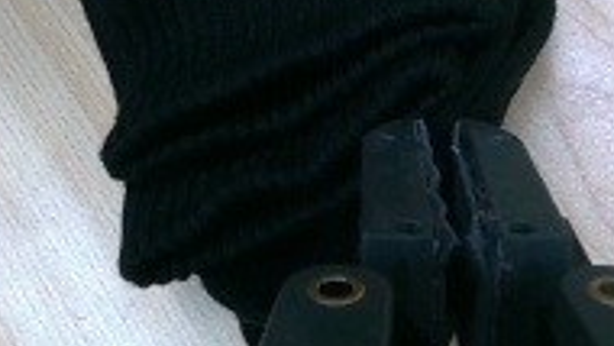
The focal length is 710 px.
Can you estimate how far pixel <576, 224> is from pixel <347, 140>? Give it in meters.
0.050
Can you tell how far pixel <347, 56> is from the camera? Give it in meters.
0.110
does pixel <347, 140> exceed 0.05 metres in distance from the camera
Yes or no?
yes
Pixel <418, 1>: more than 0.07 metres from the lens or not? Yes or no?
yes
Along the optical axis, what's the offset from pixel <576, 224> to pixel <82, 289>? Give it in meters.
0.031
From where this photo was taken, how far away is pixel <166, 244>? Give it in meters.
0.112
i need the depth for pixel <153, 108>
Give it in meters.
0.113
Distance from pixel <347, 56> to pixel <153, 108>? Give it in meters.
0.032
